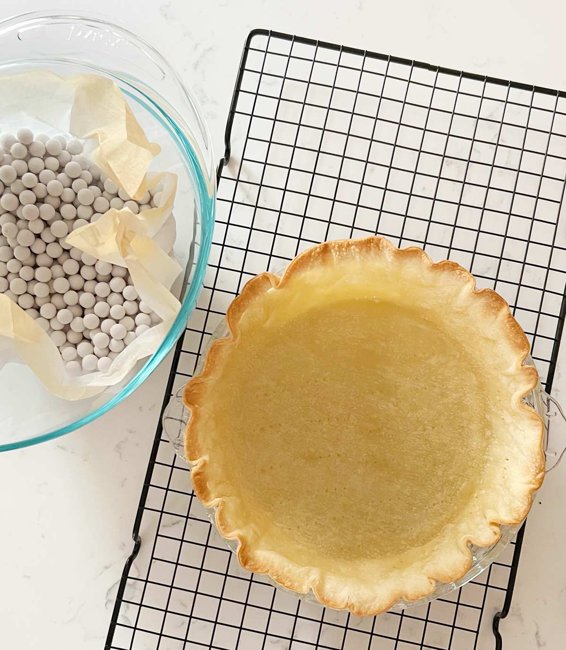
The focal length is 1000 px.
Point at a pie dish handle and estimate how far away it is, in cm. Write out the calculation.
Pixel: (176, 422)
Opposite edges: (177, 391), (179, 457)
Apparent span = √((179 − 177)² + (457 − 391)²) = 66 px
Physical span ≈ 4.5 cm
Depth = focal length × physical span / apparent span = 1000 × 4.5 / 66 = 68.2 cm
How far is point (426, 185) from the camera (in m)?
0.729
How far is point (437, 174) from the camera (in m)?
0.727
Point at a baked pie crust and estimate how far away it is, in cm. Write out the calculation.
Pixel: (364, 424)
Opposite edges: (317, 598), (413, 249)
Apparent span = √((413 − 317)² + (598 − 249)²) = 362 px
Physical span ≈ 24.7 cm
Depth = focal length × physical span / apparent span = 1000 × 24.7 / 362 = 68.2 cm
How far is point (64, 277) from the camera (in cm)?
64.6
